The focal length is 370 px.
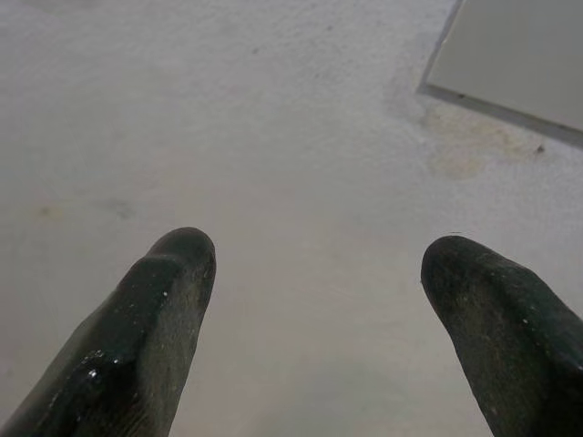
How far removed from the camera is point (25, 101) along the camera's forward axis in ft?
0.86

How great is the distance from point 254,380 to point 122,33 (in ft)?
1.05

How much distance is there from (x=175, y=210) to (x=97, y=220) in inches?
2.72

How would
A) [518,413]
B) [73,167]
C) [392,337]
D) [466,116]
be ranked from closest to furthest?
[518,413] → [466,116] → [73,167] → [392,337]

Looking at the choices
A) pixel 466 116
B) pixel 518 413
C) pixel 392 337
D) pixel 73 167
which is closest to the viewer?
pixel 518 413

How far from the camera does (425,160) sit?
25.4 cm

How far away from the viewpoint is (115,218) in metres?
0.30

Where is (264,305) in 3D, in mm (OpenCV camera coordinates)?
(-26, 77, 327)

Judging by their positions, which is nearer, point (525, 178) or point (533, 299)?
point (533, 299)

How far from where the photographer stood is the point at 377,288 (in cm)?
30.7

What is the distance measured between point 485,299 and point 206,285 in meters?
0.06

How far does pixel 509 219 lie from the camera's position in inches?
10.52

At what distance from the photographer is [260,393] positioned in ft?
1.25

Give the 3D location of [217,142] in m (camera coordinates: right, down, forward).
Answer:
(-0.055, -0.054, 0.264)

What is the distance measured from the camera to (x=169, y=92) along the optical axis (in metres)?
0.25

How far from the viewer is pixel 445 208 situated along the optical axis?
0.27m

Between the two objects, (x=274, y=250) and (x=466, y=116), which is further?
(x=274, y=250)

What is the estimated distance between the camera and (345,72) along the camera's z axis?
9.21 inches

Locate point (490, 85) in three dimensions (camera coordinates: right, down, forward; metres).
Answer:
(0.121, -0.082, 0.227)

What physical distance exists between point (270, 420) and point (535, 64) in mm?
397

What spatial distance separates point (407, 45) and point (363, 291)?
7.40 inches

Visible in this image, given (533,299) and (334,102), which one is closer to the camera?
(533,299)

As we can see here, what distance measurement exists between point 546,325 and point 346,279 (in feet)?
0.81
